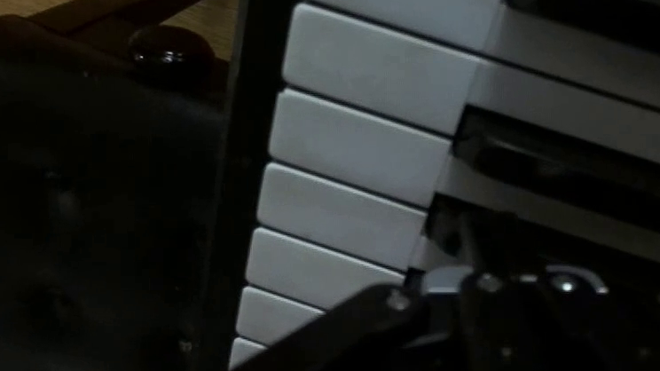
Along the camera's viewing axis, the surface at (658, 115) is 15 cm out.
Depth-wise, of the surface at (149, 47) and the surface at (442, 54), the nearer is the surface at (442, 54).
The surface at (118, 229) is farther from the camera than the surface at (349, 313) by 48 cm.
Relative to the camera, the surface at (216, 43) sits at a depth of 101 cm.
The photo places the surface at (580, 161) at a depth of 15 cm.
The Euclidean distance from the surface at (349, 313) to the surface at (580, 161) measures 7 cm.
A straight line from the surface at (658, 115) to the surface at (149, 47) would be 45 cm long.
